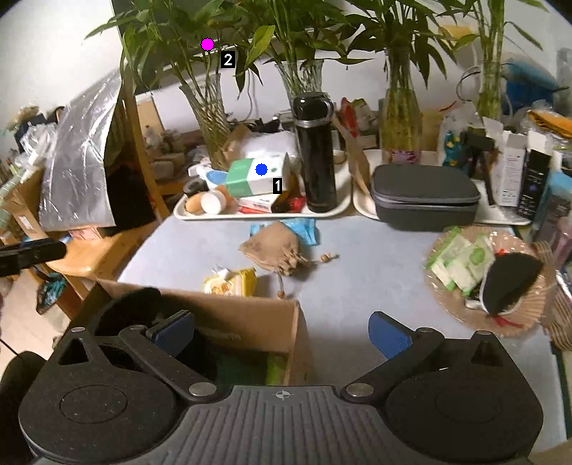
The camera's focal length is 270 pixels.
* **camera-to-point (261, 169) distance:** 541 mm.
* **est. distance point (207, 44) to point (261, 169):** 332 mm.
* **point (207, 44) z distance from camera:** 458 mm.
